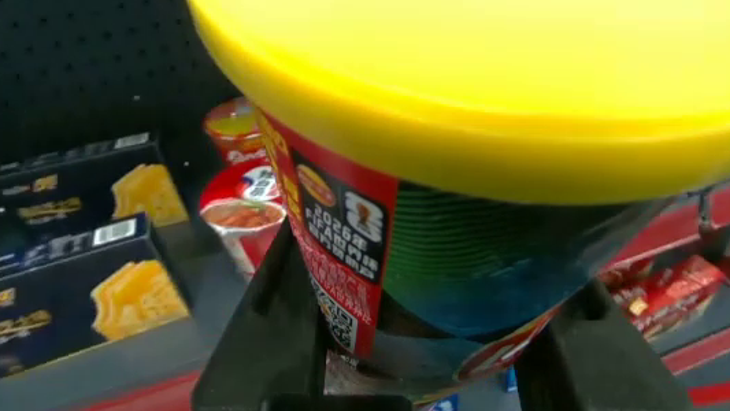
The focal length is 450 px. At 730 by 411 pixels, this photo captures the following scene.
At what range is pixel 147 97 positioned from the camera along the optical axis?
0.515m

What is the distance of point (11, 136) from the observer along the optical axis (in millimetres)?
493

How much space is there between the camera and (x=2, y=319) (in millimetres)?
344

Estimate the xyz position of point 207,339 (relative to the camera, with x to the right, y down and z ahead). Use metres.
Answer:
(-0.135, 0.115, 0.395)

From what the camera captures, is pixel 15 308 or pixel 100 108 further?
pixel 100 108

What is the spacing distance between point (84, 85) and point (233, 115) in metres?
0.165

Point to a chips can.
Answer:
(485, 159)

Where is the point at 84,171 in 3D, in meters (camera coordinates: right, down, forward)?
(-0.270, -0.032, 0.445)

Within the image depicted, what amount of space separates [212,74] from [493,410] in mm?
643

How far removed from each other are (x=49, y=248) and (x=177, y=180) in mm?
199

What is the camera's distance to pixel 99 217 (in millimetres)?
477

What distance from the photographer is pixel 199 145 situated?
568 mm

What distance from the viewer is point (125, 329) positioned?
393mm

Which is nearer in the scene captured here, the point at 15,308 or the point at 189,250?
the point at 15,308

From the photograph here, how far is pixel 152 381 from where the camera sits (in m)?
0.371

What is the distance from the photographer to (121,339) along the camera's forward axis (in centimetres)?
40.0

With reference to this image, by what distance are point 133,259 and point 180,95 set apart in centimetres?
24.3
